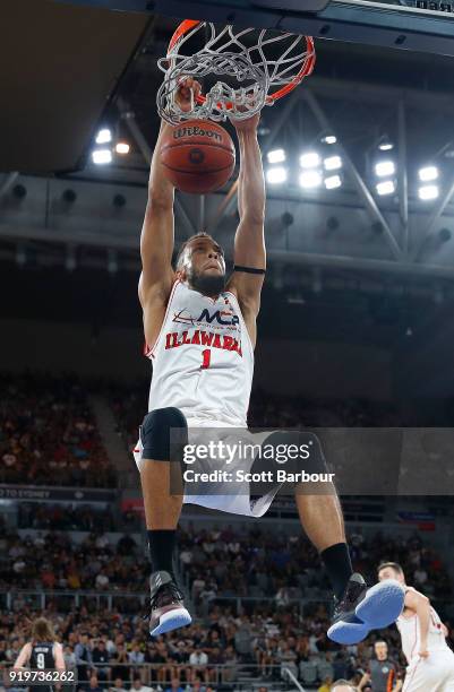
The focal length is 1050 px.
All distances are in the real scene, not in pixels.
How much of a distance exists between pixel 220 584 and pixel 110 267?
671 centimetres

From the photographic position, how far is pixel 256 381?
29500 mm

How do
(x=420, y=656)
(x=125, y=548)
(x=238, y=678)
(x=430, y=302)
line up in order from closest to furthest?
(x=420, y=656) → (x=238, y=678) → (x=125, y=548) → (x=430, y=302)

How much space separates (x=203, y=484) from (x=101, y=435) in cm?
2034

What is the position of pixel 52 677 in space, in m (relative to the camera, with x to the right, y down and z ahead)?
(-1.66, 3.17, 10.02)

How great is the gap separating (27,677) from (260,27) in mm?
6981

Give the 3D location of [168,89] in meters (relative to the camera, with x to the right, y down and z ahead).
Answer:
(-0.35, -1.53, 6.27)

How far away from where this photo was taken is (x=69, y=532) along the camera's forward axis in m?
21.7

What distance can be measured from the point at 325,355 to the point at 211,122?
24.3 m

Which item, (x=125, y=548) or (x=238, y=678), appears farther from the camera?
(x=125, y=548)

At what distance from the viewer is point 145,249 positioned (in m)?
5.98

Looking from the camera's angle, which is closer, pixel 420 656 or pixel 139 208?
pixel 420 656

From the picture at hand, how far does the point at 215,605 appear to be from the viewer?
66.2ft

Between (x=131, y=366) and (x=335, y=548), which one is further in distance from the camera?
(x=131, y=366)

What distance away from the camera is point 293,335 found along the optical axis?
29.8m

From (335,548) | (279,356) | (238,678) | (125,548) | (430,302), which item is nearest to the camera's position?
(335,548)

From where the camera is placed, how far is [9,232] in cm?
1828

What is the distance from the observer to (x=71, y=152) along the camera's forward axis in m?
15.4

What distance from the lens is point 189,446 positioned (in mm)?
5434

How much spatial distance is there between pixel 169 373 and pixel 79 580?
1513 cm

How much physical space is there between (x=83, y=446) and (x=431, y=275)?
31.6 feet

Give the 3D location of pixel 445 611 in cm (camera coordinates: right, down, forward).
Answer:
(456, 554, 2191)

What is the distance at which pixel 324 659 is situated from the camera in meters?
17.7
